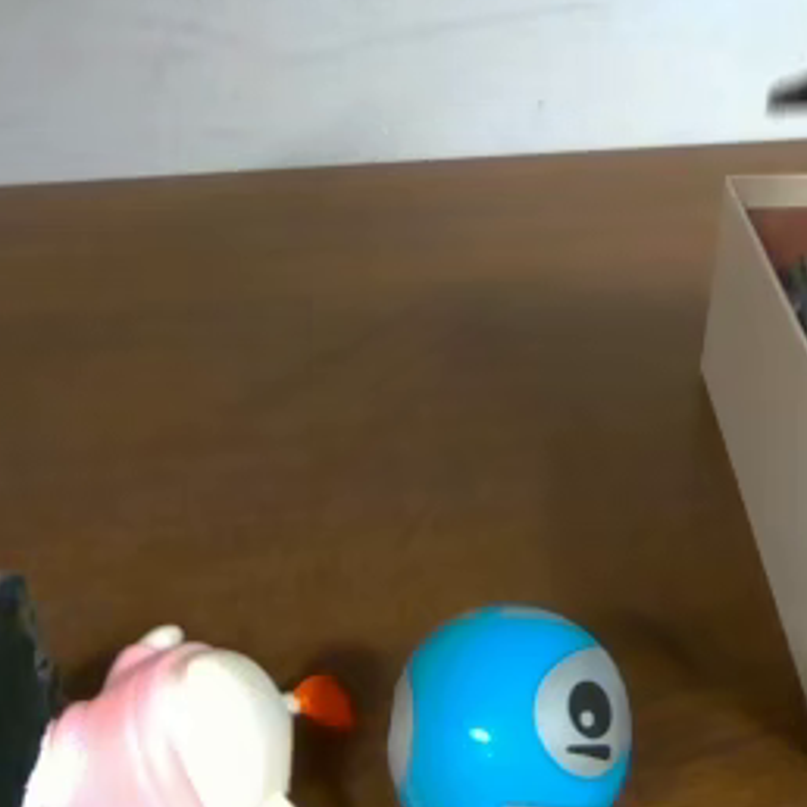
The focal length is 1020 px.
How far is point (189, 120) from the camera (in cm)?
59.2
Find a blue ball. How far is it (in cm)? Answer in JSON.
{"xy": [508, 742], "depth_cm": 22.3}
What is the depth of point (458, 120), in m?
0.627
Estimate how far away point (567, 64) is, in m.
0.623
